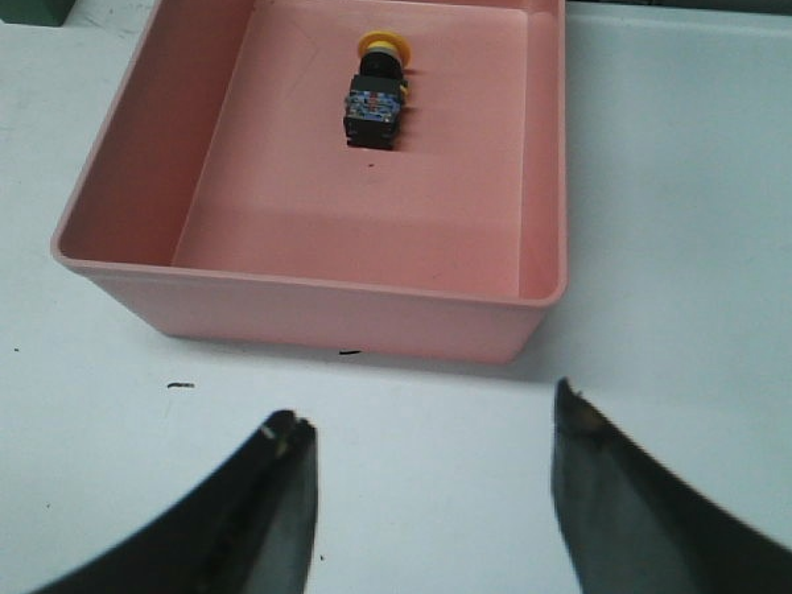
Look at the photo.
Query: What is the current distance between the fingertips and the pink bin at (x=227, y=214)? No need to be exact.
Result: 13 in
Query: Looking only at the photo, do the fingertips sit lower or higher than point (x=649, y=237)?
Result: lower
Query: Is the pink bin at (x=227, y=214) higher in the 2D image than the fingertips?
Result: yes
